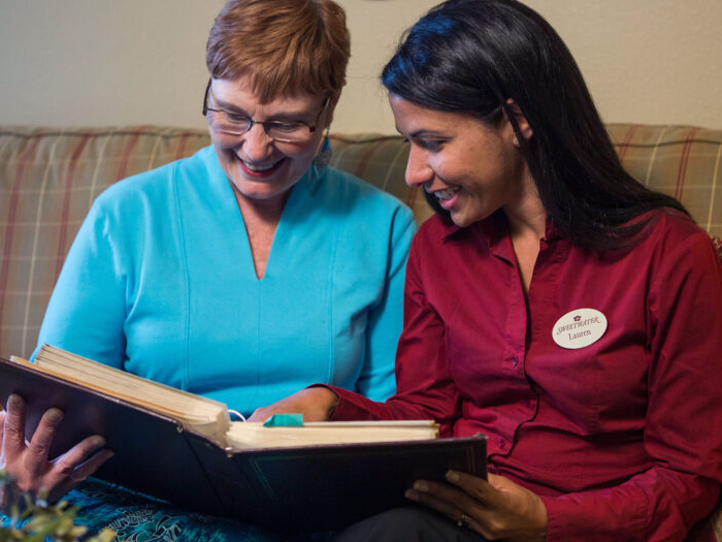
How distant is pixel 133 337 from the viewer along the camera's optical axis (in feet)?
5.29

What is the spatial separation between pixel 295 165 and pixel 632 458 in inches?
27.6

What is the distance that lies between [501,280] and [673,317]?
0.27 meters

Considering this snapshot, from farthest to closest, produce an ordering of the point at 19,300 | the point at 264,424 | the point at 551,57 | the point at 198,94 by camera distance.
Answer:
1. the point at 198,94
2. the point at 19,300
3. the point at 551,57
4. the point at 264,424

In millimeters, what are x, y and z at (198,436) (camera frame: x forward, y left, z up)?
(1026, 176, -179)

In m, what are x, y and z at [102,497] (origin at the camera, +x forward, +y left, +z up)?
(1.43, 0.39, -0.34)

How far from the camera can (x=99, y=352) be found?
5.22 ft

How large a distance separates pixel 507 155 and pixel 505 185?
0.05 metres

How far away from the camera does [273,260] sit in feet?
5.34

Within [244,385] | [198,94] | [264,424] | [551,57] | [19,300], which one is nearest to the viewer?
[264,424]

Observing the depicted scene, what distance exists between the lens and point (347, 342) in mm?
1616

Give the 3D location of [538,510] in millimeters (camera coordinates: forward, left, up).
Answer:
(1184, -227, -305)

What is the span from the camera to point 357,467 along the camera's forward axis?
1052mm

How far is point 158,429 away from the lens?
3.54ft

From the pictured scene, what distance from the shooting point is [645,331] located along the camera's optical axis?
4.20 ft

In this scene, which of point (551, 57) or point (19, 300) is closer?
point (551, 57)

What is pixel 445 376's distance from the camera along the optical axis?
1.50 meters

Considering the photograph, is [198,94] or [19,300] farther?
[198,94]

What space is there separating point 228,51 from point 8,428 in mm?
638

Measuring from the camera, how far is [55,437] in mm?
1236

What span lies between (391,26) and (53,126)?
3.04ft

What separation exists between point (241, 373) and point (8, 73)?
4.40ft

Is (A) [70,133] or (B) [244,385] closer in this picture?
(B) [244,385]
